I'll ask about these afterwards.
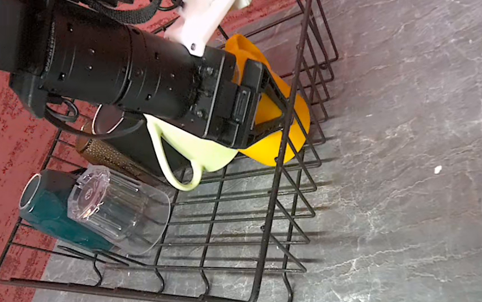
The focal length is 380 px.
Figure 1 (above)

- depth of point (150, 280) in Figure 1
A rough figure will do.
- 50 centimeters
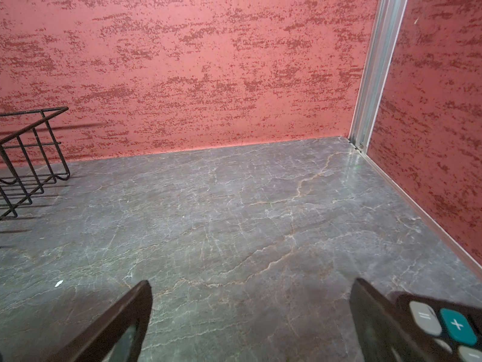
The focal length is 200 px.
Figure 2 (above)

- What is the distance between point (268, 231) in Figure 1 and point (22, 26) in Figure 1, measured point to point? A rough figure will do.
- 18 centimeters
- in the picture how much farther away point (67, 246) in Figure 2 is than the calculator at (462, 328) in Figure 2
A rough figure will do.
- 13 centimeters
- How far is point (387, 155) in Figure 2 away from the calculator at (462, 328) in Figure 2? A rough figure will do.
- 33 centimeters
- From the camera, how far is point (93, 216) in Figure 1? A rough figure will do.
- 44 centimeters
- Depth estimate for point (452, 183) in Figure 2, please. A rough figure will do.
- 28 centimeters
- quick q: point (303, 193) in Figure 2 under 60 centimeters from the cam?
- yes
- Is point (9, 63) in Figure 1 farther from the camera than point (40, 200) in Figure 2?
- no
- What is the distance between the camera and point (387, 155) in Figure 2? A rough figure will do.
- 41 centimeters
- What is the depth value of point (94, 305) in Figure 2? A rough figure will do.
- 22 centimeters
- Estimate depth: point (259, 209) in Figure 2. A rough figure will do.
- 30 centimeters
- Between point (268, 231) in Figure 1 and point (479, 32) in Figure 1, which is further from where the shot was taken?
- point (479, 32) in Figure 1
